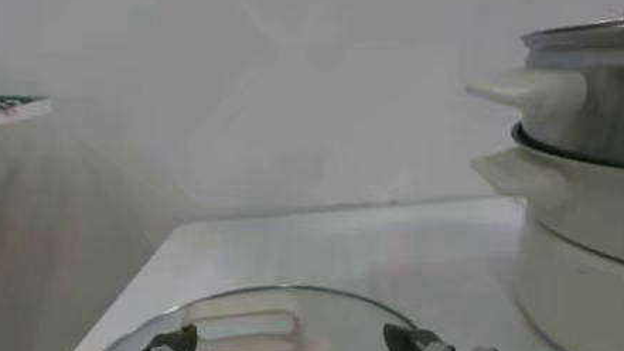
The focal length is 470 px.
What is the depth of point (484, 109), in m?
0.620
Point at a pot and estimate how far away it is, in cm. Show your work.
Location: (610, 89)
Endpoints: (591, 26), (591, 162)
Size in pixels = 162 - 26 = 136 px
True size ≈ 7.5 cm
Distance from the camera = focal length · true size / size in pixels = 470 · 7.5 / 136 = 25.9 cm
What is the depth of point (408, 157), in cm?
65.4
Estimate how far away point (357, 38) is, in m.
0.612
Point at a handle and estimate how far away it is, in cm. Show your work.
Location: (544, 94)
Endpoints: (467, 92), (586, 92)
Size in pixels = 586 - 467 = 119 px
True size ≈ 7.5 cm
Distance from the camera = focal length · true size / size in pixels = 470 · 7.5 / 119 = 29.6 cm
